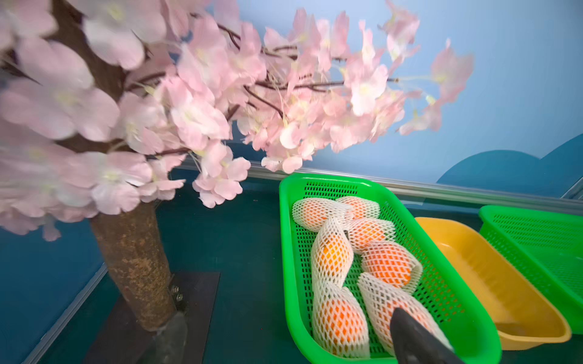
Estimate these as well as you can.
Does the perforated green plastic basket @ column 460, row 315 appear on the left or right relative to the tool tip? right
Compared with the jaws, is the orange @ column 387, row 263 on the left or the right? right
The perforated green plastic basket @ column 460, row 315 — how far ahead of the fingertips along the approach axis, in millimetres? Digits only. 112
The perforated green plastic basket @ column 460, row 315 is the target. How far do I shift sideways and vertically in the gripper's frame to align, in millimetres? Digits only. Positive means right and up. [231, -171]
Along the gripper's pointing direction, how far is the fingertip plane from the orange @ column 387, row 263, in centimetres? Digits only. 18.7
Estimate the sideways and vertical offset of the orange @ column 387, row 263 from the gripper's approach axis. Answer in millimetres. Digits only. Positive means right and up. [162, -158]
